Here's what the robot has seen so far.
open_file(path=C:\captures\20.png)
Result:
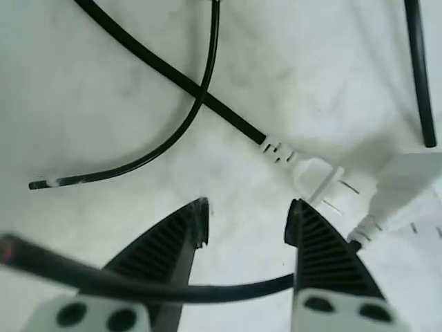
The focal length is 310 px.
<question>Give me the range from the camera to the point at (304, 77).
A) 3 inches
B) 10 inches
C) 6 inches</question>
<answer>C</answer>
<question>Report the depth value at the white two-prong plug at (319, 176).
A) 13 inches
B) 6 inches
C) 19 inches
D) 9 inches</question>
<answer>B</answer>
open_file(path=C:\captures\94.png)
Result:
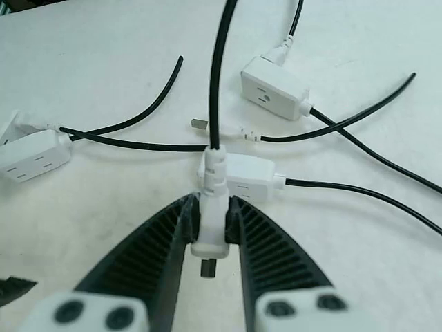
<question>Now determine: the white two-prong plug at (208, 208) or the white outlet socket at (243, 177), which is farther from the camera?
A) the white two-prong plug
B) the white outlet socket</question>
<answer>B</answer>
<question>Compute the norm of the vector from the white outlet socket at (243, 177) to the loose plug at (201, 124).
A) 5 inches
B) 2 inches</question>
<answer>B</answer>
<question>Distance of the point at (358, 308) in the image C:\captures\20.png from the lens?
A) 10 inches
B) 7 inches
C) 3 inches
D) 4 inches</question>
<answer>C</answer>
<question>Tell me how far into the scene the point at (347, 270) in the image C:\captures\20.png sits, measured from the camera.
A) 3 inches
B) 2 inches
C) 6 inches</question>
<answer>A</answer>
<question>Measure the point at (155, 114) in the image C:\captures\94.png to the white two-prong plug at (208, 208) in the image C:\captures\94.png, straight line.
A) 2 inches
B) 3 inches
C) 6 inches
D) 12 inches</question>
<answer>C</answer>
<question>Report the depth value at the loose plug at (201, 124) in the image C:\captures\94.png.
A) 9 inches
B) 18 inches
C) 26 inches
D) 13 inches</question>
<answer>A</answer>
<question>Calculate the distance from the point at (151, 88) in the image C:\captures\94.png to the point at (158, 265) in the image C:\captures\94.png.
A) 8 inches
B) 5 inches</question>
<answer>A</answer>
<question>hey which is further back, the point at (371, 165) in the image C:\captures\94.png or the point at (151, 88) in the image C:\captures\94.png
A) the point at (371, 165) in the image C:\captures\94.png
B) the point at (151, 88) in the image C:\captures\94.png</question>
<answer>B</answer>
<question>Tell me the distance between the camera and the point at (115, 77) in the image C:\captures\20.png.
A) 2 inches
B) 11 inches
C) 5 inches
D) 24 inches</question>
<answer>C</answer>
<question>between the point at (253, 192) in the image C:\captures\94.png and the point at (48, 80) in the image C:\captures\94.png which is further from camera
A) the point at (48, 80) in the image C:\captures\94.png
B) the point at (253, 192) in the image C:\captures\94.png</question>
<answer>A</answer>
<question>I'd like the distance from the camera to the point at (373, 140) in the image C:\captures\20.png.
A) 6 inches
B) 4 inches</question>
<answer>A</answer>
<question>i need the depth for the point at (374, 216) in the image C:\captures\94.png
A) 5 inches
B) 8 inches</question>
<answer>B</answer>
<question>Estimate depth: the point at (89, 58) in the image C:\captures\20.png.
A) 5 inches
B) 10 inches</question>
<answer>A</answer>
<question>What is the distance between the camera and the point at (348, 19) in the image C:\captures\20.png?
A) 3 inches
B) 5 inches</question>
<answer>B</answer>
